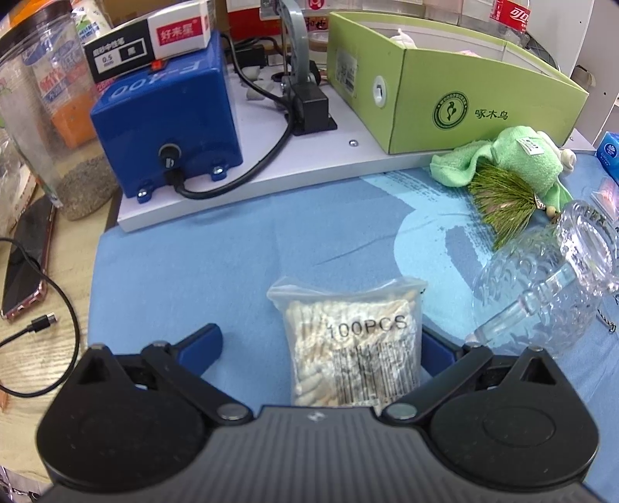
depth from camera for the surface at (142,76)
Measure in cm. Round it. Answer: 14 cm
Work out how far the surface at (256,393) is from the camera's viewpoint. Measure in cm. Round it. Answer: 13 cm
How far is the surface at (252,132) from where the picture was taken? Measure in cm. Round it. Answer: 23 cm
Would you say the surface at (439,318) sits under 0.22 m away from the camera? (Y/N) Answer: Y
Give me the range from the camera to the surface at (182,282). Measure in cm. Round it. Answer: 16 cm
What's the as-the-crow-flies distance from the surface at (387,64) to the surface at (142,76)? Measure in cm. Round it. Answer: 17 cm
